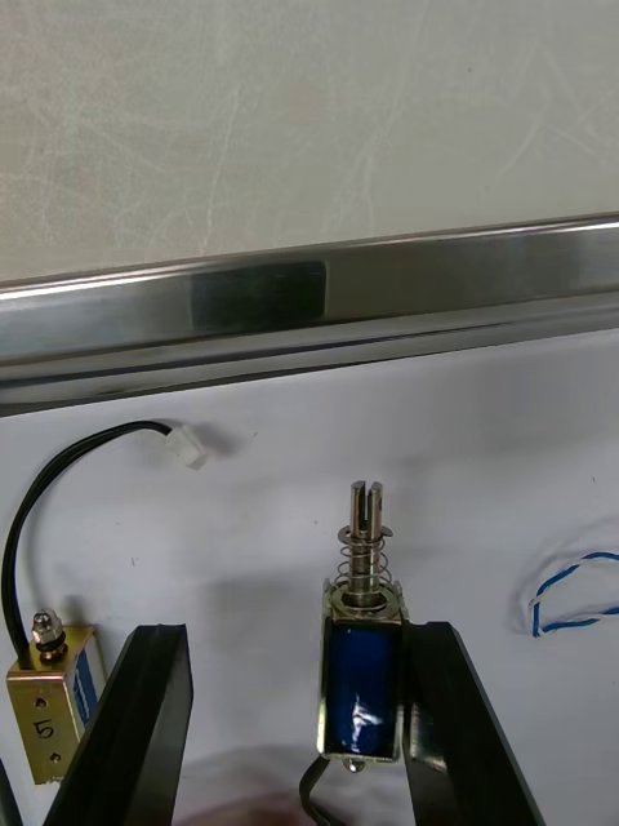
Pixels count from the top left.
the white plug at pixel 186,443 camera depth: 11.2 cm
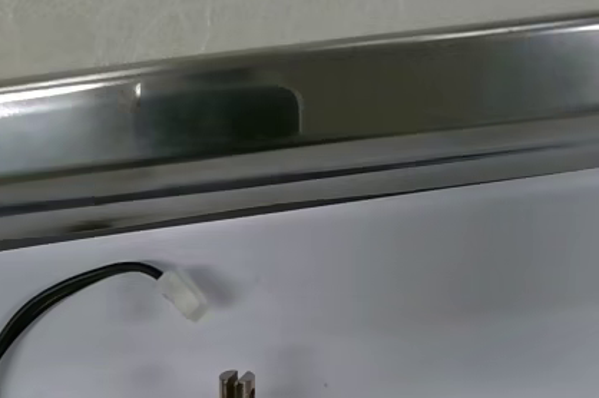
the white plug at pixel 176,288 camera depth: 10.5 cm
